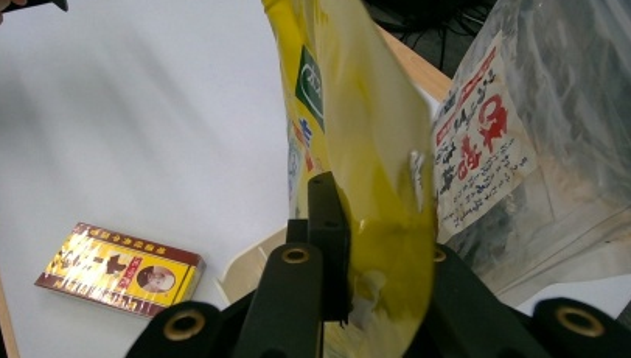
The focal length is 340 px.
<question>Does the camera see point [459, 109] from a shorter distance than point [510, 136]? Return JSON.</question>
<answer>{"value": false}</answer>
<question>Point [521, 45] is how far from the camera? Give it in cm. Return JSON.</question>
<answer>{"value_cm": 15.8}</answer>
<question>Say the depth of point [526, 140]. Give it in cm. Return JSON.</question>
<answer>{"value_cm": 14.2}</answer>
